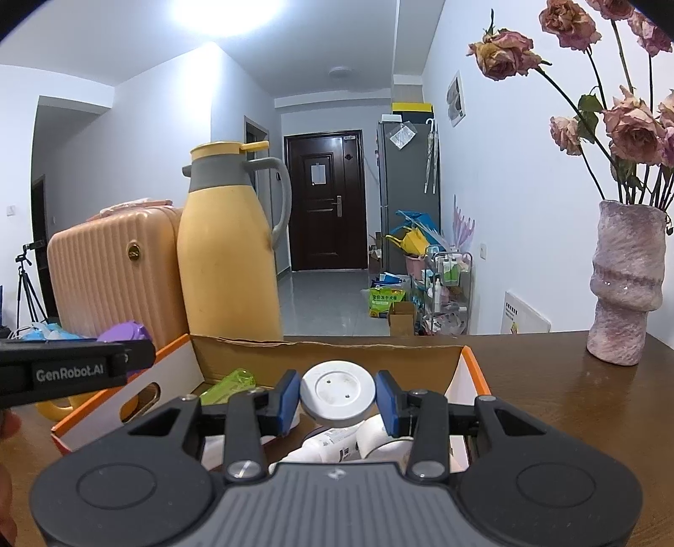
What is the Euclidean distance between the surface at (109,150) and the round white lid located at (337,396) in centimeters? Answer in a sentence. That's roughly 366.7 centimetres.
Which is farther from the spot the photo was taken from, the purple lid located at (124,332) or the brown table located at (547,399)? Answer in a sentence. The brown table is the more distant one.
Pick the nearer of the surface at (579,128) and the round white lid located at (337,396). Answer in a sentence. The round white lid located at (337,396) is in front.
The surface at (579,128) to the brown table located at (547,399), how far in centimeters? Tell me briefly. Roughly 33.6 centimetres in a straight line.
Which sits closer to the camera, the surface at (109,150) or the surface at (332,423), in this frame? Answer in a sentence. I'd say the surface at (332,423).
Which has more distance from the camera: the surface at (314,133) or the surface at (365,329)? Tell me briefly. Probably the surface at (314,133).
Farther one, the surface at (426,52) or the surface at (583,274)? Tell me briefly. Farther: the surface at (426,52)
